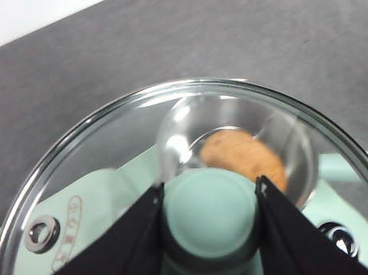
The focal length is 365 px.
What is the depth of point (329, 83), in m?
0.572
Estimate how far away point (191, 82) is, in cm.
17.7
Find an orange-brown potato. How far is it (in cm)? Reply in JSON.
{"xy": [244, 159], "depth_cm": 17.5}
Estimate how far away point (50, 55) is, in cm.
56.9
